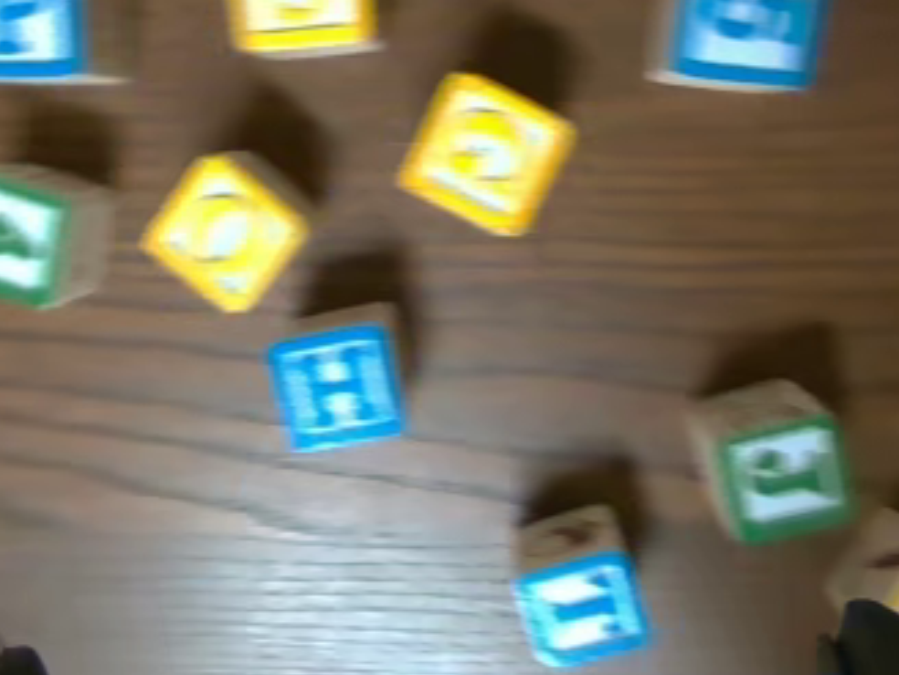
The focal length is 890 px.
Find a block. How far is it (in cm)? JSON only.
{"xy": [491, 144], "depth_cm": 21.2}
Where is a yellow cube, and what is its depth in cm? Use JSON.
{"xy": [223, 237], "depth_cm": 22.3}
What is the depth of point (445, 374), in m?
0.258
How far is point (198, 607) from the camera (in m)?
0.285
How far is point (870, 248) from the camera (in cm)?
23.9
